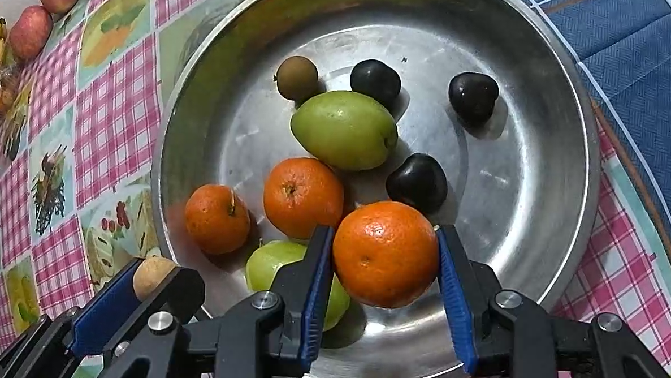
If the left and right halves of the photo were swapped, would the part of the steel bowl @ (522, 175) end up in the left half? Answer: yes
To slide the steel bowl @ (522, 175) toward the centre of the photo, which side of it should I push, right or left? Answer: right
